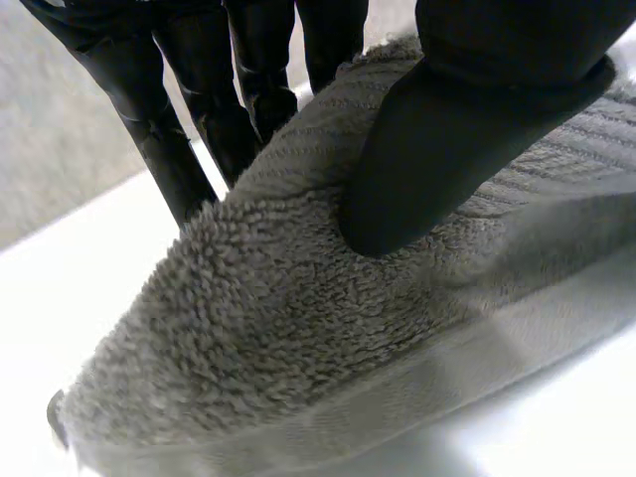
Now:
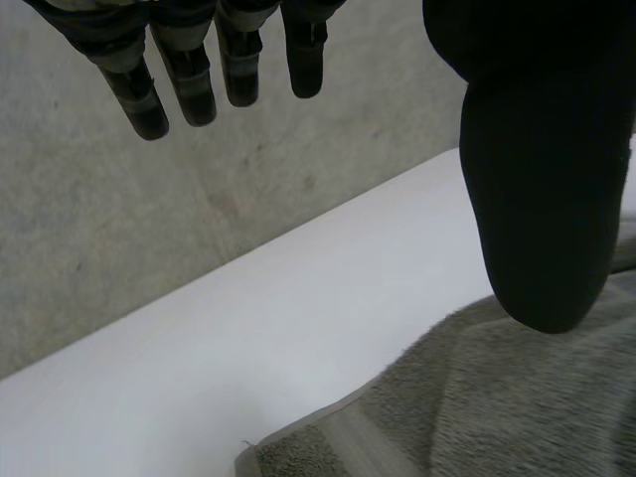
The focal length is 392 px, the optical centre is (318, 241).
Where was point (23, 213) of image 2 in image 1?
out of view
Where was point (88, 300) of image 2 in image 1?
[77, 174]
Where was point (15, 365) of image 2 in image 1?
[24, 232]
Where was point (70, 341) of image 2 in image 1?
[67, 211]
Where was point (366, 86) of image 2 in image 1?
out of view
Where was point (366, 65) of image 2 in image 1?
out of view
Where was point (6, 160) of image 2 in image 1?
out of view
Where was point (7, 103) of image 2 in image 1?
out of view
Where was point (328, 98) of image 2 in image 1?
out of view
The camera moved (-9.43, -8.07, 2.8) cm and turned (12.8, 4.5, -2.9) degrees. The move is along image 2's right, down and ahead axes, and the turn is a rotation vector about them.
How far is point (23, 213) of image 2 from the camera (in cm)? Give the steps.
Same point in image 1: out of view, so can't triangulate
Estimated depth ≈ 52.6 cm
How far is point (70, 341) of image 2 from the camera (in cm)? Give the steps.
Same point in image 1: (67, 211)
Lens distortion: small
Corrected for the turn = (67, 211) rotated by (-12.8, -4.5, 2.9) degrees = (20, 285)
Parallax in y = 285 - 341 = -56 px
Pixels from centre = 285 - 241 = 44 px
Depth = (focal length · move down - pixels from centre · move ahead) / parallax = (392 · (-8.07) - 44 · 2.8) / (-56) = (-3163.44 - 123.2) / (-56) = -3286.64 / (-56) = 58.7 cm
